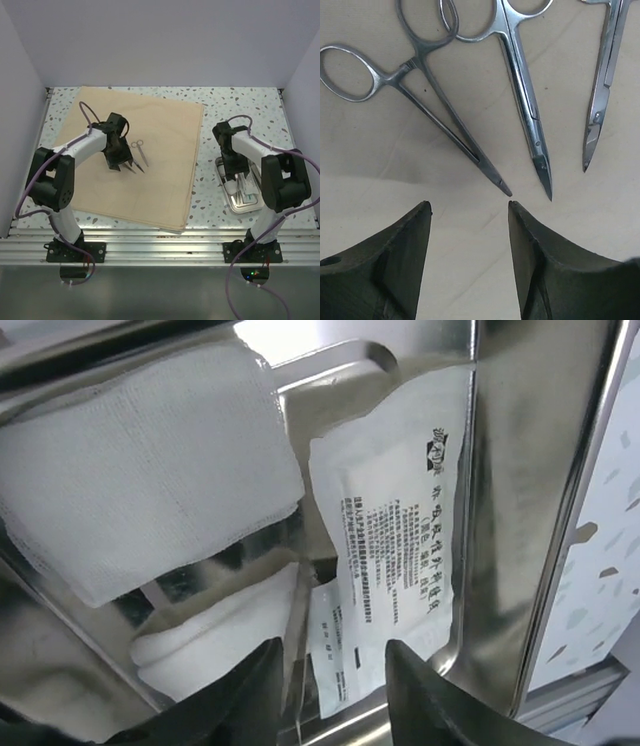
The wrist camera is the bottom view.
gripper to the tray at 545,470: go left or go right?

Right

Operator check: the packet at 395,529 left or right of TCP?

Right

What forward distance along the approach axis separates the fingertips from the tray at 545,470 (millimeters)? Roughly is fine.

33 mm

